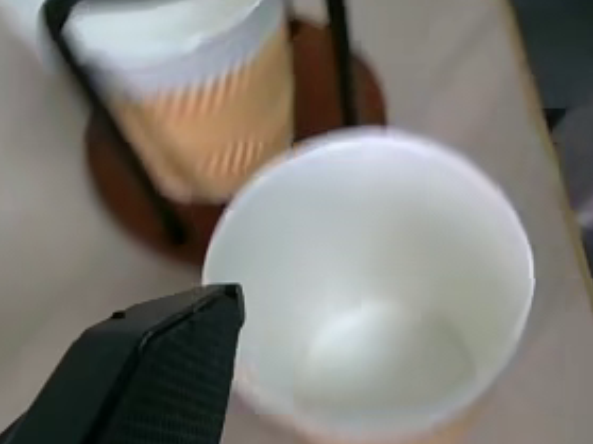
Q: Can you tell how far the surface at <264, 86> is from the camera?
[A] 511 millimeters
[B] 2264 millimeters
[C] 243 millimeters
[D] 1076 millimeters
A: C
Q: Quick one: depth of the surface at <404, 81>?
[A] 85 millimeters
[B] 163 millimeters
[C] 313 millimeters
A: C
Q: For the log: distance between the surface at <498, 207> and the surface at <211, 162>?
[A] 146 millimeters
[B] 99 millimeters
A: B
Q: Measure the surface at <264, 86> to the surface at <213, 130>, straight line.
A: 19 millimeters
